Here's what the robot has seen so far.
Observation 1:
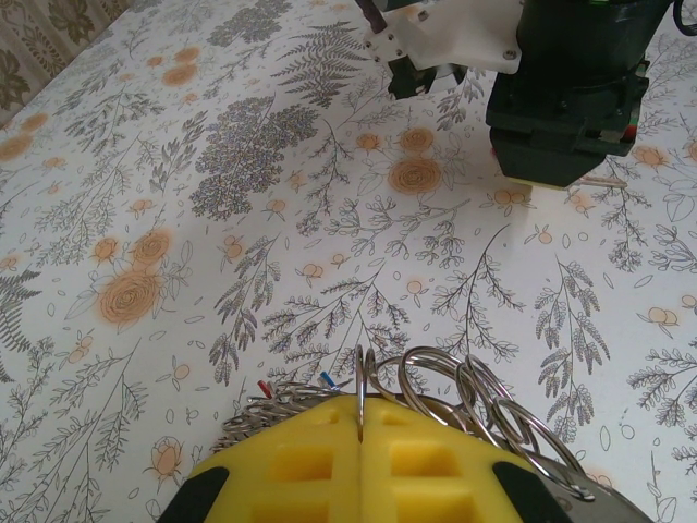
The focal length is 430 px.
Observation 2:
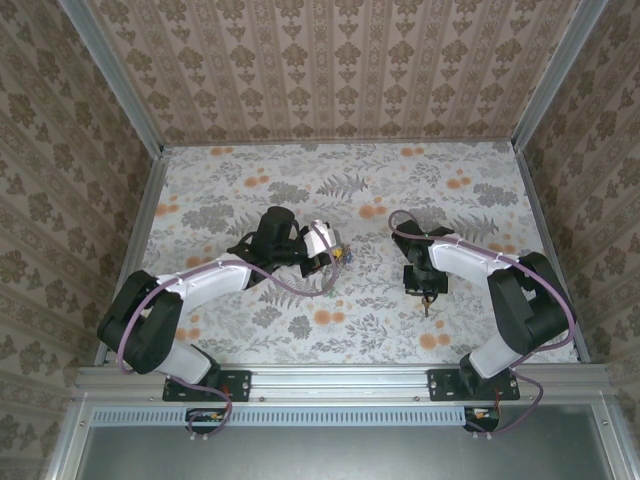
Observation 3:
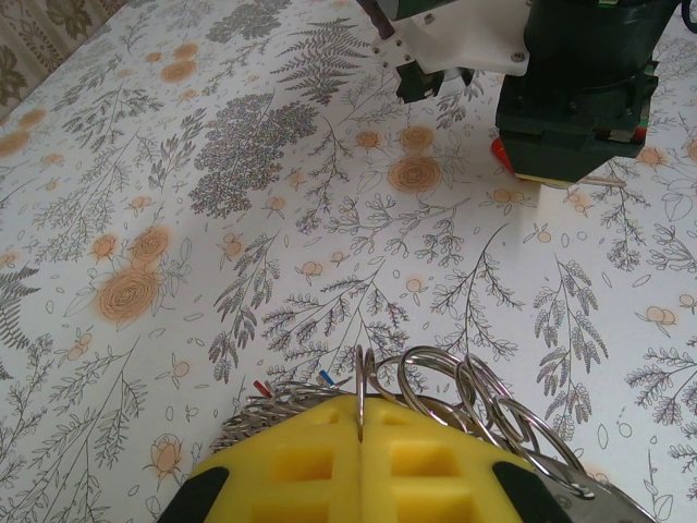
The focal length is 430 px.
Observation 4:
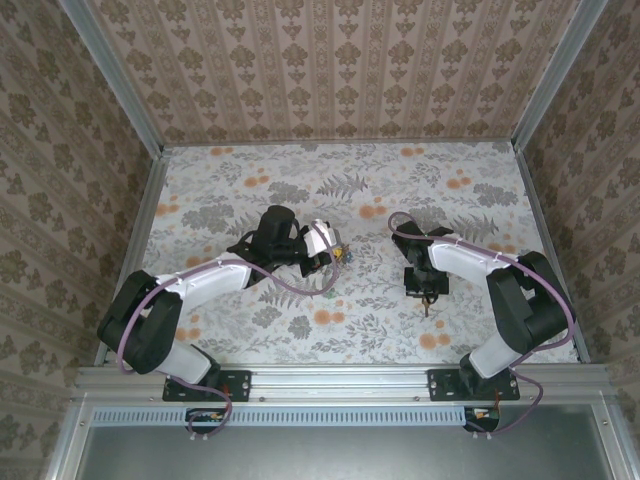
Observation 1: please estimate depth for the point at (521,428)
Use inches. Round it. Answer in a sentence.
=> The point at (521,428) appears at a camera distance of 8 inches.
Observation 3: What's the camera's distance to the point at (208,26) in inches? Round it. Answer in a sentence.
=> The camera sees the point at (208,26) at a depth of 20 inches.
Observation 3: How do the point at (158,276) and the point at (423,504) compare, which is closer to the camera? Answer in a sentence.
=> Checking the point at (158,276) against the point at (423,504), the one with less depth is the point at (423,504).
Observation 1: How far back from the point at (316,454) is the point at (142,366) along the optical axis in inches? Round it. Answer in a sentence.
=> The point at (142,366) is farther from the camera than the point at (316,454) by 7 inches.
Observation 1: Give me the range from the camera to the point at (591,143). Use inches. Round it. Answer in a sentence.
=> The distance from the camera to the point at (591,143) comes out to 8 inches.
